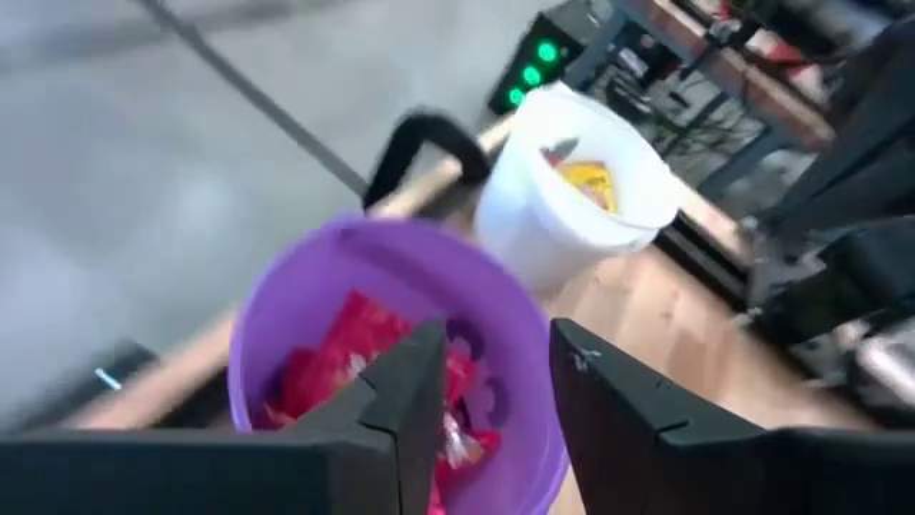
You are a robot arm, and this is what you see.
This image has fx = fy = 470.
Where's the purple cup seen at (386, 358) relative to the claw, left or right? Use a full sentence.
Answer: To grasp the purple cup seen at (386, 358), the jaws have to slide left.
